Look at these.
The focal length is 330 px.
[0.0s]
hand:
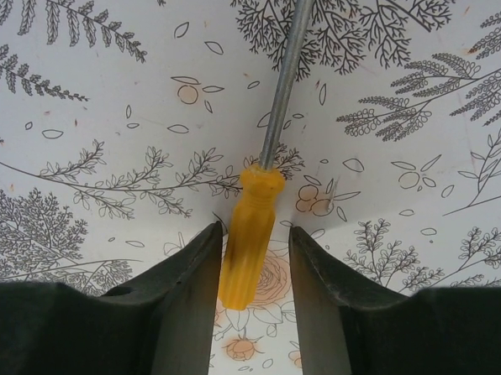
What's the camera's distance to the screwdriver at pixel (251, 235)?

13.6 cm

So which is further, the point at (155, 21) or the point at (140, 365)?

the point at (155, 21)

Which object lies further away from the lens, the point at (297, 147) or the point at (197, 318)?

the point at (297, 147)

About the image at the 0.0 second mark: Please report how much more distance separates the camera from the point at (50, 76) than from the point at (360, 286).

4.4 cm

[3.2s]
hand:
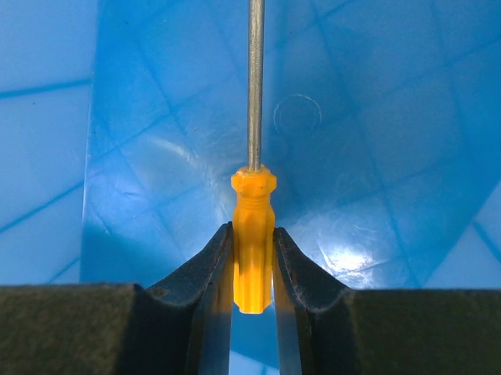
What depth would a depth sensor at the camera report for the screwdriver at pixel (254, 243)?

13.4 cm

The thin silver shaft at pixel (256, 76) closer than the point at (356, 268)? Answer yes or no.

yes

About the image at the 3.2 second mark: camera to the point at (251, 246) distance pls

13.4 cm

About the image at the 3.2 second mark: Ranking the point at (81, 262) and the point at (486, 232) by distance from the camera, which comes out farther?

the point at (81, 262)

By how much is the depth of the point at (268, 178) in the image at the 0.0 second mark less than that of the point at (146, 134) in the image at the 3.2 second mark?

3.1 cm

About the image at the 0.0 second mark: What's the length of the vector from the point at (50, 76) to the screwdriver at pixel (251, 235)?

9.7 cm

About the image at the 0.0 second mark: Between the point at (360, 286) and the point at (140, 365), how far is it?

5.1 cm

